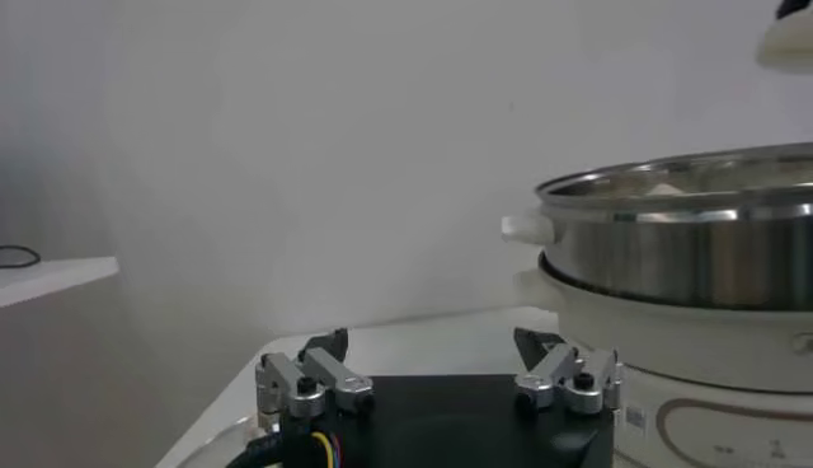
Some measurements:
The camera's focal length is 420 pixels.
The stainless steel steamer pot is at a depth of 9.3 in.
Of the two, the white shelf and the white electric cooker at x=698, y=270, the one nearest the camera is the white electric cooker.
